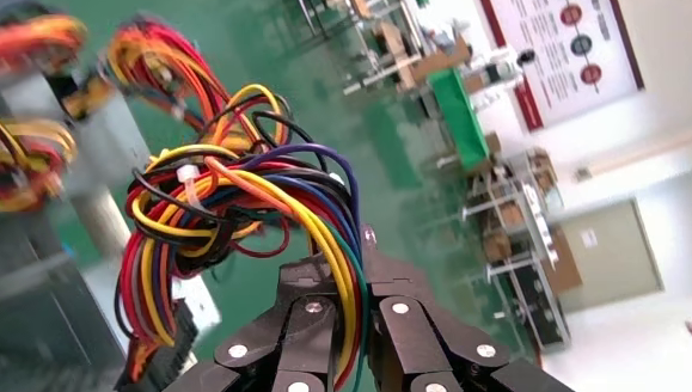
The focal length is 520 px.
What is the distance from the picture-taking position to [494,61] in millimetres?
6289

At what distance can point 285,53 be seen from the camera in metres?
3.465

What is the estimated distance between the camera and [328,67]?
4.128 meters

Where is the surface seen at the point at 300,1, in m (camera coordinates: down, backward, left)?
(-1.427, -3.949, 0.347)

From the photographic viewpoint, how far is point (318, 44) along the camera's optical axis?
409.3 centimetres

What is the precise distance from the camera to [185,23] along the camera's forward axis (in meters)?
2.489

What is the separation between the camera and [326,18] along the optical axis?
416.9 cm

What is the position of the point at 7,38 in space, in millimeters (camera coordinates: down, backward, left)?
(-63, -203, 135)

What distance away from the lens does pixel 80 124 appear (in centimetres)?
27.0

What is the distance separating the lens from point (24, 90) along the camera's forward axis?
220 mm

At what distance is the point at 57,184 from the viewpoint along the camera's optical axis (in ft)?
0.627

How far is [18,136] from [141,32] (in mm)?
107

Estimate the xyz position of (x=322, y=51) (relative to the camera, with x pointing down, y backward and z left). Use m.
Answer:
(-1.104, -4.115, 0.196)
